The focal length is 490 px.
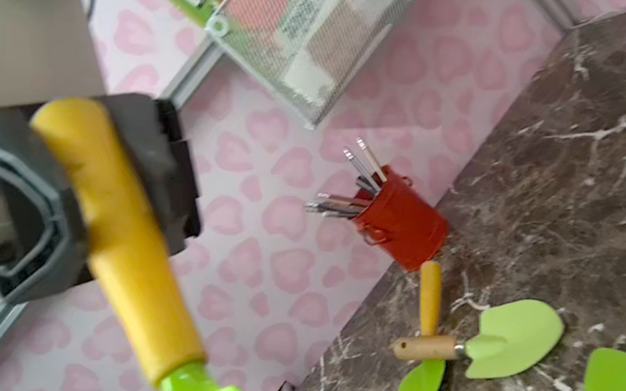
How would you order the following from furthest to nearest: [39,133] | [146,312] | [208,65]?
1. [208,65]
2. [39,133]
3. [146,312]

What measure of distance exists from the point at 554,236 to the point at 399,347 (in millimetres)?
193

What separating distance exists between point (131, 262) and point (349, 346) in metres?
0.60

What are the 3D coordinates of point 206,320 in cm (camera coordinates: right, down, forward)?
(-16.4, 18.6, 79.4)

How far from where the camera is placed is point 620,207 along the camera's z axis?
0.41 metres

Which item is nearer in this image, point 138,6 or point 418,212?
point 418,212

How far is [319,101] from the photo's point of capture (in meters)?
0.65

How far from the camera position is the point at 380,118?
0.79 metres

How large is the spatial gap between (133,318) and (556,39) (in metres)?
0.85

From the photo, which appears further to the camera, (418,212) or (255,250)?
(255,250)

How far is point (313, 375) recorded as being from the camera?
0.74 metres

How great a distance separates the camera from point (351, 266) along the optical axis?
807 millimetres

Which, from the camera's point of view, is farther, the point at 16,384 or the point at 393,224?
the point at 16,384

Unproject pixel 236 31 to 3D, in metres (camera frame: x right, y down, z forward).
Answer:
(-0.091, -0.190, 0.648)

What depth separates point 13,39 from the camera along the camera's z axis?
0.18m

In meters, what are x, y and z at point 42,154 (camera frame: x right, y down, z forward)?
(-0.079, -0.011, 0.159)

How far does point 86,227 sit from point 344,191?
25.74 inches

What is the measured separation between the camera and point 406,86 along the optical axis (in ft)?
2.58

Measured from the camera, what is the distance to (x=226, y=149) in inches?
30.26

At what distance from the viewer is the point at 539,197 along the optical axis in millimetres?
532

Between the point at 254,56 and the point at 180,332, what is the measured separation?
0.54 meters

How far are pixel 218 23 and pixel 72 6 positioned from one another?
446 mm

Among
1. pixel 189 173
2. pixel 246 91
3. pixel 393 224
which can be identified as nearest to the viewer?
pixel 189 173
